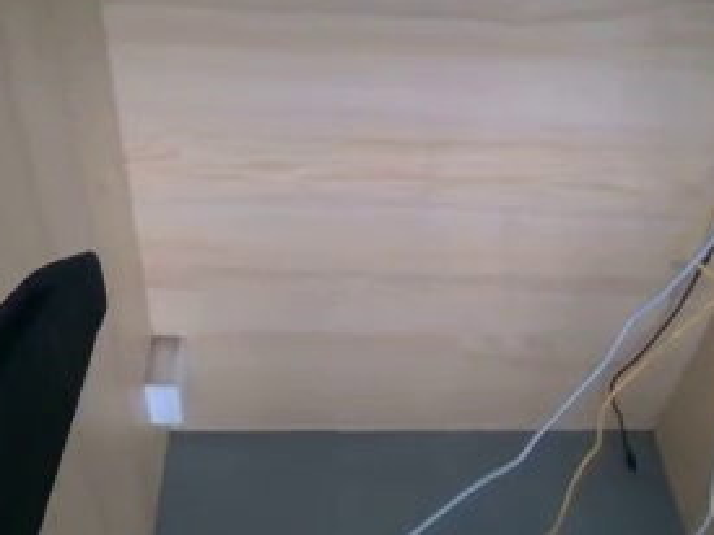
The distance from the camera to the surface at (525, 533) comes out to 118.3cm.
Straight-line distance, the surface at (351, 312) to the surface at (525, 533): 40.1cm.
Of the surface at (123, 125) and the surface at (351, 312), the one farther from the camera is the surface at (351, 312).
